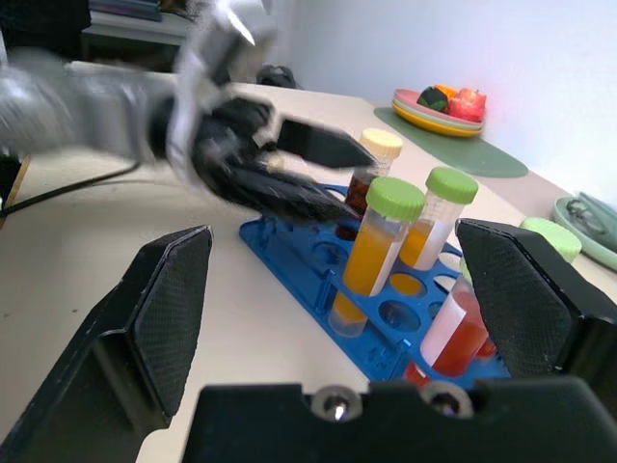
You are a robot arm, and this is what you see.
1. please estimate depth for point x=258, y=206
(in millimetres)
240 mm.
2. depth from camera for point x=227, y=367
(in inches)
9.3 in.
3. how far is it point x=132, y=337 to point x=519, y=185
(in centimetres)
68.3 cm.
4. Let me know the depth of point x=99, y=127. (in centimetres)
25.9 cm.
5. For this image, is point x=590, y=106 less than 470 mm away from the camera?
No.
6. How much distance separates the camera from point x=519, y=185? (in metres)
0.620 m.
